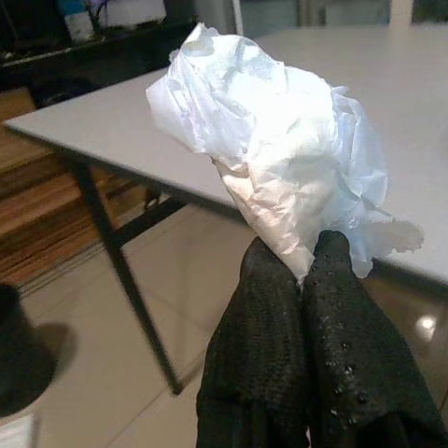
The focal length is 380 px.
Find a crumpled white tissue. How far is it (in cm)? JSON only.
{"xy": [276, 158], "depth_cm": 8.3}
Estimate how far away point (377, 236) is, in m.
0.11
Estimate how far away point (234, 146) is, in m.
0.09
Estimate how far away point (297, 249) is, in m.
0.08
